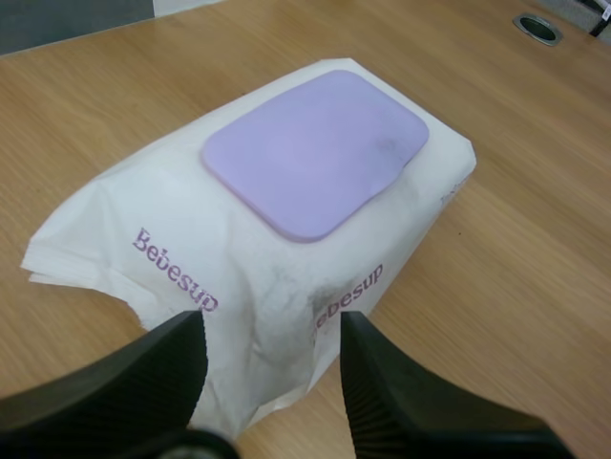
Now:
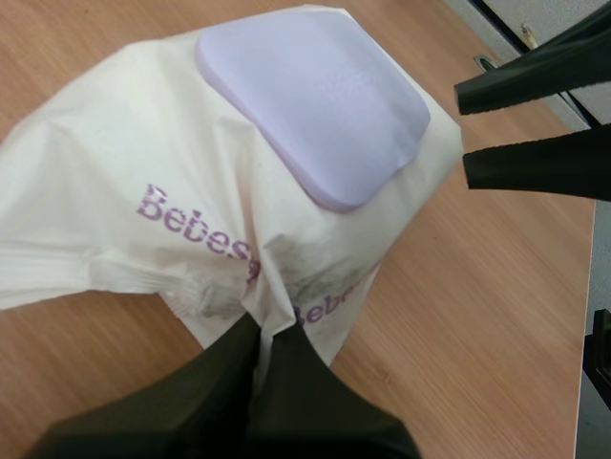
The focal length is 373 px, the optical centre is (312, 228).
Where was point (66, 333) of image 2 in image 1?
hidden
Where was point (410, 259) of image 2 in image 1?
[432, 260]
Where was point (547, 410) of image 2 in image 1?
[595, 393]
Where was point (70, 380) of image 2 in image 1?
hidden
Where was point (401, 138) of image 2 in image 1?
[371, 175]
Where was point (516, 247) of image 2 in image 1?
[562, 225]
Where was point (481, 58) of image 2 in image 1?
[522, 18]
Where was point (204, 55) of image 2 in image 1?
[196, 155]
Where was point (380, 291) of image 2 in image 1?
[400, 296]
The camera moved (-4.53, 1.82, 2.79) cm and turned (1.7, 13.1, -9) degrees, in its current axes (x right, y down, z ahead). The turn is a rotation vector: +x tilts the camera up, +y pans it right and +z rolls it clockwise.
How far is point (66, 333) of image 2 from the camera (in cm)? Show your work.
Match in image 1: hidden, so can't triangulate
Estimated depth ≈ 12.6 cm
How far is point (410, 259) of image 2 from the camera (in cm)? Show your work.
Match in image 1: (432, 260)
Lens distortion: small
Without the rotation = (432, 260) rotated by (-1.7, -13.1, 9) degrees = (337, 281)
Disparity in x = 337 − 410 = -73 px
Pixels from centre = 337 − 312 = 25 px
Depth = (focal length × move right − pixels from centre × move ahead) / disparity = (373 × (-4.53) − 25 × 2.79) / (-73) = (-1689.69 − 69.75) / (-73) = -1759.44 / (-73) = 24.1 cm
